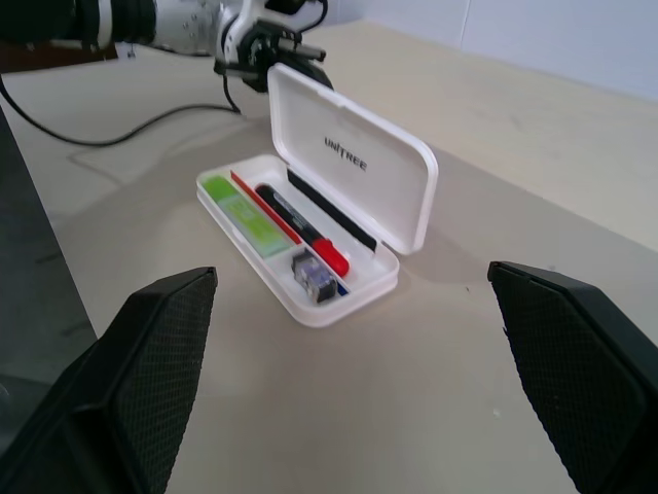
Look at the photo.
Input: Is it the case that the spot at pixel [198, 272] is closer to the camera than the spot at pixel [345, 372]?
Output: yes
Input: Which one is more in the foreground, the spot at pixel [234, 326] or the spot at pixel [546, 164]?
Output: the spot at pixel [234, 326]
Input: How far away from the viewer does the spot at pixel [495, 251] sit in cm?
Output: approx. 32.7 cm
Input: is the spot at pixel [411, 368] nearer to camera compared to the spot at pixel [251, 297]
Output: yes
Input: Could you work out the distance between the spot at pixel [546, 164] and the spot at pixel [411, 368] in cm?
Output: approx. 32.5 cm
